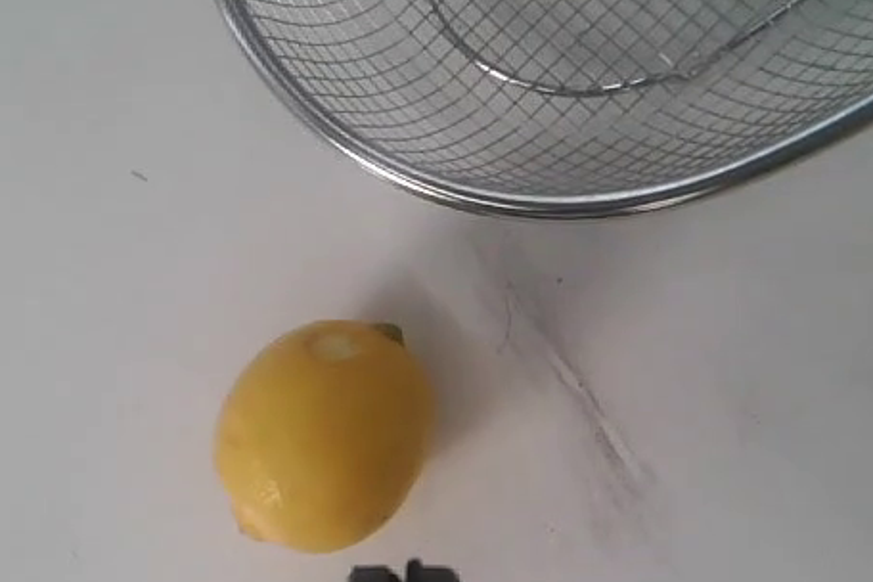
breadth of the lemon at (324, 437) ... 0.060 m
